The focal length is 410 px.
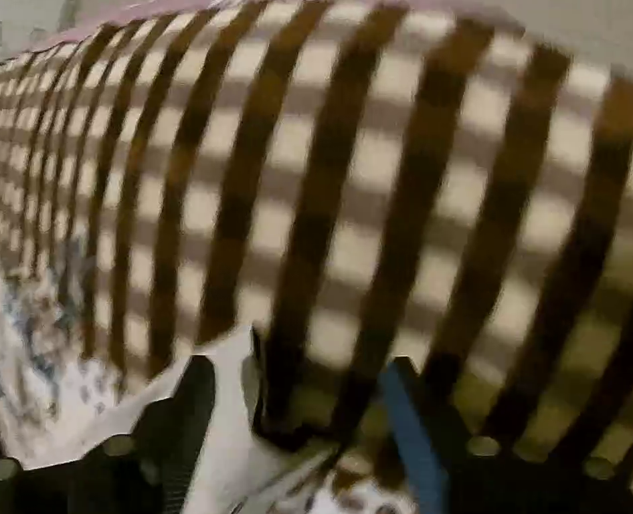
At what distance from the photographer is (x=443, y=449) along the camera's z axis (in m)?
0.074

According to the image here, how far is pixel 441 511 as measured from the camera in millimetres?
64

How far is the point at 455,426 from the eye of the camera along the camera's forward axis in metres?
0.082

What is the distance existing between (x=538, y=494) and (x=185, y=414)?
0.081 m

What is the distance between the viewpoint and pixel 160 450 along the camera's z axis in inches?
2.88

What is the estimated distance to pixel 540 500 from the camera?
0.188ft

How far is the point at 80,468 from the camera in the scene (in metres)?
0.063

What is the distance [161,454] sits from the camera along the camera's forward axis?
0.072 m

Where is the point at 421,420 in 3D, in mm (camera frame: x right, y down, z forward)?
(24, 37, 86)

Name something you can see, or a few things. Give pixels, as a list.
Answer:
- brown checked blanket (369,181)

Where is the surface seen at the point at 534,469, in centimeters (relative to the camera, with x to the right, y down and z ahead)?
(4.3, 4.1, 6.5)

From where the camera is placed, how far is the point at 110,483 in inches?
2.38
